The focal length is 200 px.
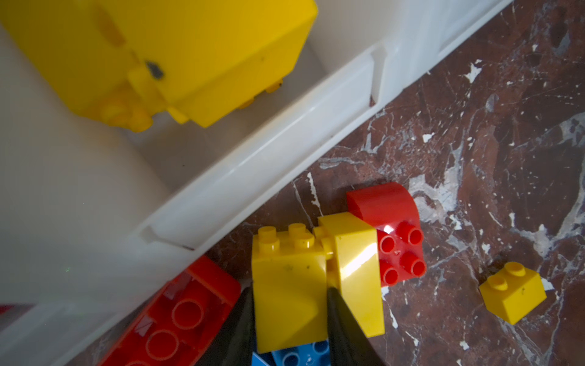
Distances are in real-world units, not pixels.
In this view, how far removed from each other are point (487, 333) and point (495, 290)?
40mm

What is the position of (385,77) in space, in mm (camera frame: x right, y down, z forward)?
(35, -36, 76)

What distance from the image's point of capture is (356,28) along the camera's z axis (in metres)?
0.076

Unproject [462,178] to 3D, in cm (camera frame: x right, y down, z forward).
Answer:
(11.4, -0.2, 13.7)

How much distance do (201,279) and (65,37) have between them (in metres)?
0.090

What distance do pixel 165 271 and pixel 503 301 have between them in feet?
0.636

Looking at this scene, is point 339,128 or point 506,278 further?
point 506,278

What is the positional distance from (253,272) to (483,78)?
0.582 ft

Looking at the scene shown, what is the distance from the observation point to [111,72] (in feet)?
0.212

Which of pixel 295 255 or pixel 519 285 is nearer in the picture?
pixel 295 255

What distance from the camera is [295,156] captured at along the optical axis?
0.077 meters

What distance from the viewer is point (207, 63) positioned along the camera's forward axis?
4.3 centimetres

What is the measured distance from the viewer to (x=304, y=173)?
117mm

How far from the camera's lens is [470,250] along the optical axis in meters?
0.142

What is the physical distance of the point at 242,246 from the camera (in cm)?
11.5

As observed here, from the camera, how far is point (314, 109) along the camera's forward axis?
6.9cm

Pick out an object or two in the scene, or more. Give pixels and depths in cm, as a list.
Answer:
- binned yellow brick [158,57]: 4.1 cm
- tilted yellow brick [357,263]: 9.0 cm
